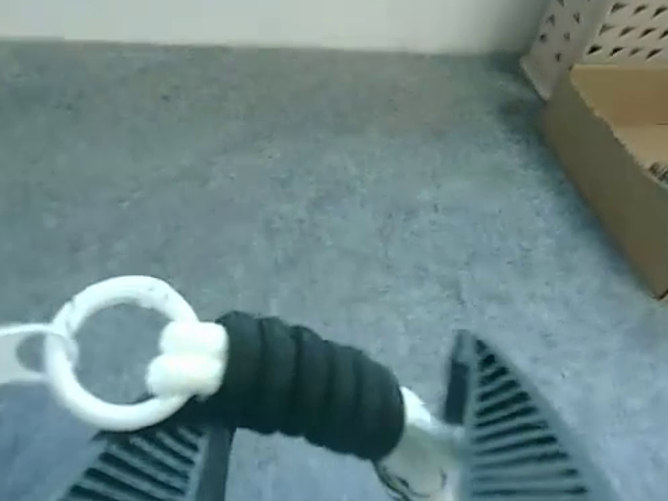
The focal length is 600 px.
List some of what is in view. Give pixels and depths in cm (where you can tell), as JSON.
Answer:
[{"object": "open cardboard box", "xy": [651, 179], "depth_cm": 35.7}, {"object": "ring", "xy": [120, 337]}]

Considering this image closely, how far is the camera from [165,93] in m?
0.386

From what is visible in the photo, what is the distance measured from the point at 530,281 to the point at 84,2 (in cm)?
34.2

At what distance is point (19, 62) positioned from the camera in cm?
37.9

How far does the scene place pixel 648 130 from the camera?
47.4 cm

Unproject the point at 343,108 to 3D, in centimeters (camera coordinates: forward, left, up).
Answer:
(41.4, -0.6, 9.8)

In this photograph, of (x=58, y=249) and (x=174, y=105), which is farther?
(x=174, y=105)

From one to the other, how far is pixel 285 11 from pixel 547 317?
0.290 meters

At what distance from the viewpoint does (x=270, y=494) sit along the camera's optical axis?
244mm

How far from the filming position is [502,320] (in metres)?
0.322

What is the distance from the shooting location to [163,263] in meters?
0.303

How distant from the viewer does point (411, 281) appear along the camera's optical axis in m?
0.328

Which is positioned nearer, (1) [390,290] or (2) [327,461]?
(2) [327,461]

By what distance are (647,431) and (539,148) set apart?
0.675ft

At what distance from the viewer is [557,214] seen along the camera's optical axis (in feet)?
1.264

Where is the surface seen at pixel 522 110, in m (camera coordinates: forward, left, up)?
(0.452, -0.140, 0.104)

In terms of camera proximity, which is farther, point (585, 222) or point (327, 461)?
point (585, 222)

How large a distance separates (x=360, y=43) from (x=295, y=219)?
0.690 feet
